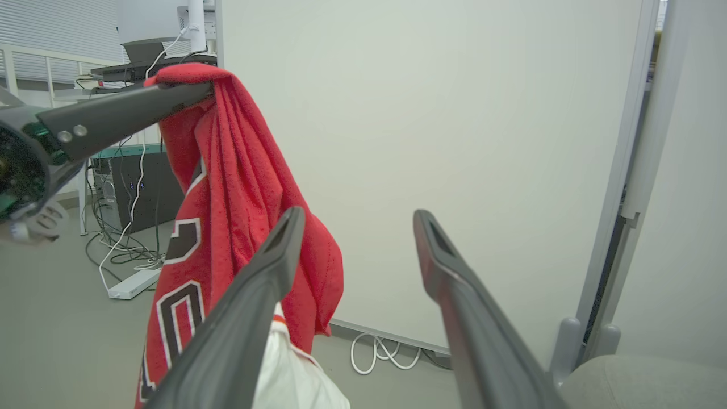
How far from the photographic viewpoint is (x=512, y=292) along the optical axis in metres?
0.658

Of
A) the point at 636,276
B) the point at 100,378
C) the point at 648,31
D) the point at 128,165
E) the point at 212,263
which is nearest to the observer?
the point at 212,263

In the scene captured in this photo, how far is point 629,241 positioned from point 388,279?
0.539 m

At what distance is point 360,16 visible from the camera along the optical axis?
630mm

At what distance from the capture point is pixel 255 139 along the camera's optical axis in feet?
0.473

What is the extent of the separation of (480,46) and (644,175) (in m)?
0.412

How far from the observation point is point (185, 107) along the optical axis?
0.416 feet

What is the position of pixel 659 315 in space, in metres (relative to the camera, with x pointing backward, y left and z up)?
(-0.560, -0.647, -0.242)

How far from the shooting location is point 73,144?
0.098 m

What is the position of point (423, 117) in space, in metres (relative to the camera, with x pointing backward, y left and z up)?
(-0.636, -0.146, 0.198)

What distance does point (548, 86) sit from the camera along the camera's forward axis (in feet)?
1.772

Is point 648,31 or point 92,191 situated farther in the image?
point 92,191

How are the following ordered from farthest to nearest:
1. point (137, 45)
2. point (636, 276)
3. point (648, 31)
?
point (137, 45) → point (636, 276) → point (648, 31)

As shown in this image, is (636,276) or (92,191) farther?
(92,191)

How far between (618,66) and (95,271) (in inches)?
75.50

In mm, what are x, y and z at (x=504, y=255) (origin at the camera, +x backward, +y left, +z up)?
(-646, -336, -123)

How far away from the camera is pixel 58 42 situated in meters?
1.704

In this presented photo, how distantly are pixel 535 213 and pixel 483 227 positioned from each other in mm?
112

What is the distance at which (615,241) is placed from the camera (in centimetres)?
56.5

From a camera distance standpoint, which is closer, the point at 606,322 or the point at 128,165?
the point at 606,322

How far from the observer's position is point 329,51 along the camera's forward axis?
67.3cm

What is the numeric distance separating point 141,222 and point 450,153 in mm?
1887

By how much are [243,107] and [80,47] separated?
2.695 m
